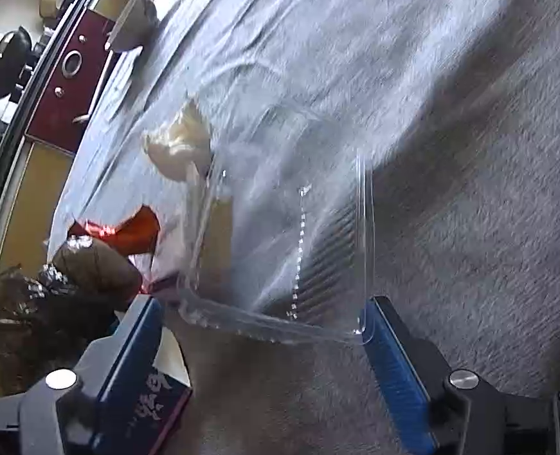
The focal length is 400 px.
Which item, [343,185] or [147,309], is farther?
[343,185]

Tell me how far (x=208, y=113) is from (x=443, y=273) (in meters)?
0.22

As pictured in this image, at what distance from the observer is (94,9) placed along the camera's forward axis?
109.8 cm

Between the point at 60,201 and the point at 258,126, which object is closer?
the point at 258,126

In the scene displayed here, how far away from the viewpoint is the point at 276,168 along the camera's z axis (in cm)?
20.1

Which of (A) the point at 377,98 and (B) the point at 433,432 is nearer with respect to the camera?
(B) the point at 433,432

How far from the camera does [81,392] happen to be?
0.231 feet

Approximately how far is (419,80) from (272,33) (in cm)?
14.6

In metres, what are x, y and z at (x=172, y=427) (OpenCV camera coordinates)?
(-0.060, 0.117, 0.202)

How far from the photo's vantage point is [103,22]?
1093 mm

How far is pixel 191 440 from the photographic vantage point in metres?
0.19

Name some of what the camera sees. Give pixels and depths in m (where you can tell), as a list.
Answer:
- dark blue box [149,419]: 0.196 m
- white crumpled tissue [181,142]: 0.239 m
- clear plastic clamshell container [284,251]

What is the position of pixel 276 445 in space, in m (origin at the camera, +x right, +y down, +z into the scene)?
(-0.001, 0.090, 0.147)

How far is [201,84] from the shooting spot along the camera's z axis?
0.32 meters

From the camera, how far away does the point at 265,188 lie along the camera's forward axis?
20.3cm

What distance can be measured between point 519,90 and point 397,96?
5.4 cm

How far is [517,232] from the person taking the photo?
99mm

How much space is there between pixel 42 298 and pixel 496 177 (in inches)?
8.75
